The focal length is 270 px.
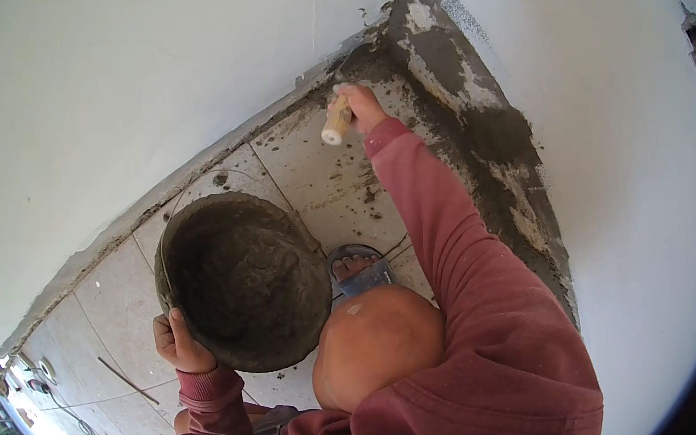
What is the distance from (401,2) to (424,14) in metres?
0.054

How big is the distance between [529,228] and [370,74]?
52.1cm

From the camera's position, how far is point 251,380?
0.583 meters

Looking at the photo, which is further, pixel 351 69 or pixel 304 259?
pixel 351 69

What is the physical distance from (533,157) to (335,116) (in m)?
0.357

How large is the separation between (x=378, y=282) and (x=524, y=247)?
0.386 meters

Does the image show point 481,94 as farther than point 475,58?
Yes

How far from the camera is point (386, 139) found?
1.262 feet

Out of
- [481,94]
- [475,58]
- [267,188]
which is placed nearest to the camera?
[475,58]

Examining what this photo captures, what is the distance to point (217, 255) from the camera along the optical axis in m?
0.477

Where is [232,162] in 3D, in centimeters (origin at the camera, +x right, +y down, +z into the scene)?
(-25.9, -11.8, 56.6)

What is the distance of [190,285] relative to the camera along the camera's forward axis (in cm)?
44.8

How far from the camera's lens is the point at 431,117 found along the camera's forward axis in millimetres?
599

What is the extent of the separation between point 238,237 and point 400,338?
0.388m

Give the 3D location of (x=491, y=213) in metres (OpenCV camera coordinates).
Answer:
(0.361, 0.004, 0.623)

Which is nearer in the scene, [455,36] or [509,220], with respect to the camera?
[455,36]

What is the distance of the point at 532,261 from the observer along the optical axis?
57.8 centimetres

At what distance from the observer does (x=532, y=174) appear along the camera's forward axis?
421 millimetres

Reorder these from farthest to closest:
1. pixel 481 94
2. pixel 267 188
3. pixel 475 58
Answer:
pixel 267 188 → pixel 481 94 → pixel 475 58

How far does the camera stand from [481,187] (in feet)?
2.032

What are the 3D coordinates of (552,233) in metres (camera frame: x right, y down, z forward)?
(0.424, 0.054, 0.451)

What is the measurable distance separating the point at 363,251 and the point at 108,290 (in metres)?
0.715

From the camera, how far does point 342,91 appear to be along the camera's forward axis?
0.426 meters
